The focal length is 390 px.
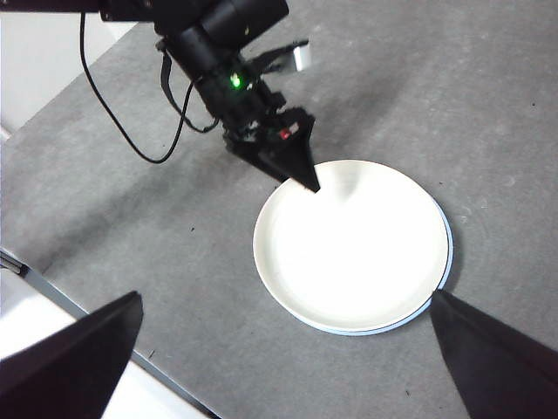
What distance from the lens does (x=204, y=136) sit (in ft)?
1.979

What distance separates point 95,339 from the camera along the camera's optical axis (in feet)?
0.317

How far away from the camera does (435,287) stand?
1.243ft

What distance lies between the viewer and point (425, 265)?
16.07 inches

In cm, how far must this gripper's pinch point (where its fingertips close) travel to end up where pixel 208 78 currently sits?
26.5

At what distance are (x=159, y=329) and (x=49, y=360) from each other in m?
0.390

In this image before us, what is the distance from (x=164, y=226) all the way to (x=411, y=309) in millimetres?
327

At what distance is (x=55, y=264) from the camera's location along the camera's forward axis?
534mm

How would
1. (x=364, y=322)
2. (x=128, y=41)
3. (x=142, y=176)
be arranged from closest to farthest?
1. (x=364, y=322)
2. (x=142, y=176)
3. (x=128, y=41)

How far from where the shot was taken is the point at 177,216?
529 mm

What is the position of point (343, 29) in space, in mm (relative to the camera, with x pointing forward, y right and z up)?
(671, 97, 304)

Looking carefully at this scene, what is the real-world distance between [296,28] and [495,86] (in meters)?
0.354

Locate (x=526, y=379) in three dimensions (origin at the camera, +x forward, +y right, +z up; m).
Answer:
(0.080, 0.049, -0.035)

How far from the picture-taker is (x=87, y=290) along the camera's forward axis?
0.498 m

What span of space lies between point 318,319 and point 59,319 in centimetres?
32.3

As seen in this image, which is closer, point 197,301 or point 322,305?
point 322,305

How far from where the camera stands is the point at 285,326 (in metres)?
0.414

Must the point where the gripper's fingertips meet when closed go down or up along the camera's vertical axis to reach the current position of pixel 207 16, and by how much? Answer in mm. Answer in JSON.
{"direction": "up", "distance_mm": 183}

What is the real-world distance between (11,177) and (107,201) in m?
0.221

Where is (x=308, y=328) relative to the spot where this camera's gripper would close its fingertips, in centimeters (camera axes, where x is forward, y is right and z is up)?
(28.4, 2.2, -9.5)

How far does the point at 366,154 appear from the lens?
513 mm

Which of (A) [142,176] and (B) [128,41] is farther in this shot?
(B) [128,41]

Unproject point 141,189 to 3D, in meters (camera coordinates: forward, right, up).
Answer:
(0.572, -0.210, 0.027)

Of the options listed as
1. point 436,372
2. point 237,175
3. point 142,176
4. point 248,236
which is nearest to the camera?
point 436,372

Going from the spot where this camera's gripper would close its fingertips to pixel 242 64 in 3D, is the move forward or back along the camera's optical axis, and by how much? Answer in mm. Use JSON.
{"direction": "forward", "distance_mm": 220}

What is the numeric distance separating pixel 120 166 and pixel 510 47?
0.597m

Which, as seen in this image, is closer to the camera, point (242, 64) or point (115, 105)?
point (242, 64)
